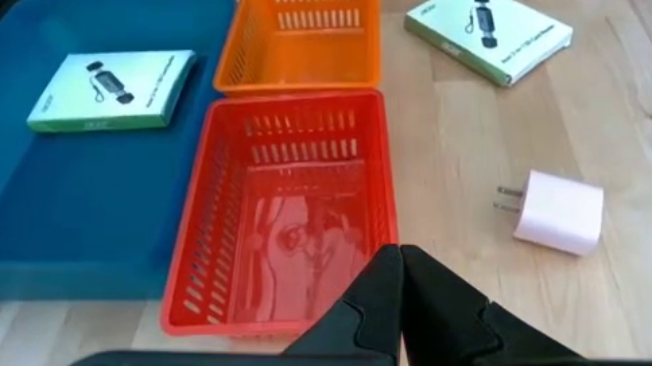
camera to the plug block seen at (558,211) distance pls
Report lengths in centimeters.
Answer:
~24.4 centimeters
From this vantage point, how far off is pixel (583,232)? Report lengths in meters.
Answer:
~0.239 meters
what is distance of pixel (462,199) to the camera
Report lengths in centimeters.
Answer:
~28.5 centimeters
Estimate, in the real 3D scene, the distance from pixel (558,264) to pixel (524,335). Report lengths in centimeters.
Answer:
~22.1 centimeters
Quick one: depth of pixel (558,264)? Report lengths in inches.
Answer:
~9.9 inches
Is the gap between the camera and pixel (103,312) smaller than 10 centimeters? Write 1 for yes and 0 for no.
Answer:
0
